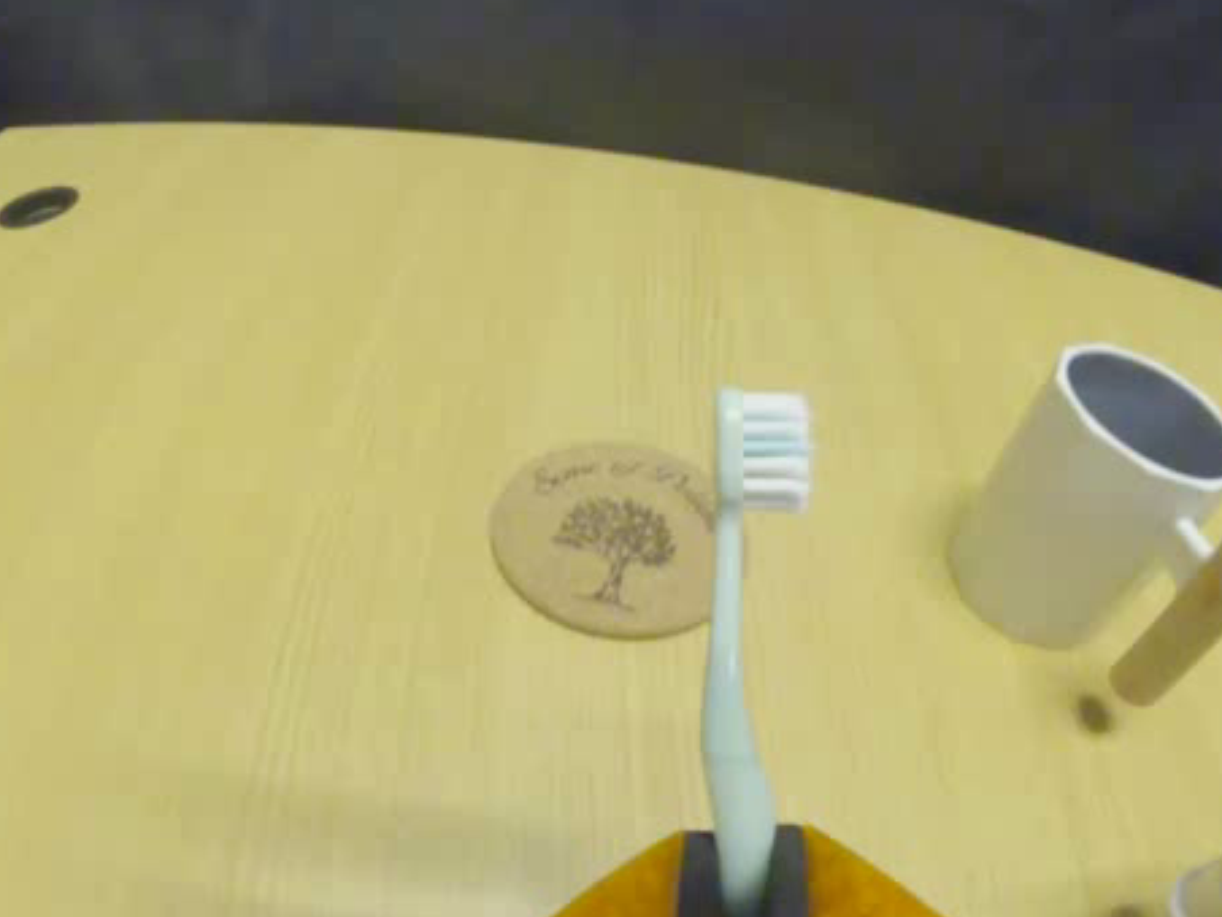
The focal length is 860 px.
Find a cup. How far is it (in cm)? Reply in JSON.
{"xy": [1123, 461], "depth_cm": 27.8}
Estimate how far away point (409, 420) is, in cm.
37.6
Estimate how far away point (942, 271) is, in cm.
60.3
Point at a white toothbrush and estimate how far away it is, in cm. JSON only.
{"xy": [736, 772], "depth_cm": 14.0}
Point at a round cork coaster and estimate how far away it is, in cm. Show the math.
Pixel: (604, 515)
Edge pixels: (493, 541), (712, 541)
Apparent size = 712 - 493 = 219 px
True size ≈ 8.9 cm
Distance = focal length * true size / apparent size = 860 * 8.9 / 219 = 34.9 cm
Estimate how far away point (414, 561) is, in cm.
32.0
